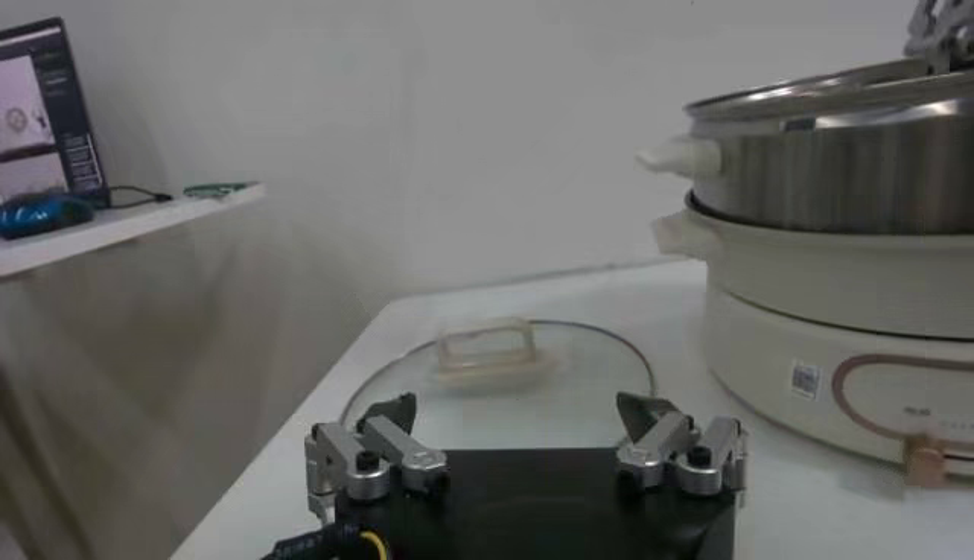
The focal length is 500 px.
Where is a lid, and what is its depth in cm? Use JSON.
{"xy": [515, 382], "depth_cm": 47.1}
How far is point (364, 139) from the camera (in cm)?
71.9
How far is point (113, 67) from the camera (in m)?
0.748
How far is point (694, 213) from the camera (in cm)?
35.9
